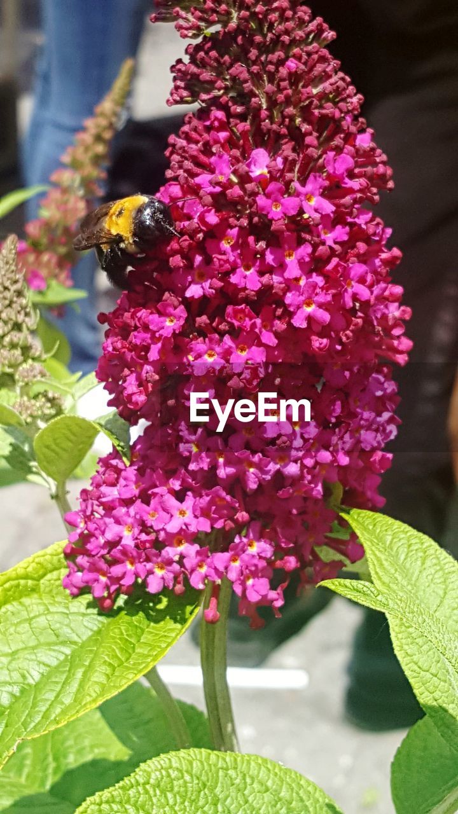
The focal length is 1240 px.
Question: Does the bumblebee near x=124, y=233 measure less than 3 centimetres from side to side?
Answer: yes

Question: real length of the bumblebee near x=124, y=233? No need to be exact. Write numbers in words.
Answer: two centimetres

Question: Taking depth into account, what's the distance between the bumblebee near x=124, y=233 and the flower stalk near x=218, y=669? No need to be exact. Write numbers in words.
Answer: ten centimetres

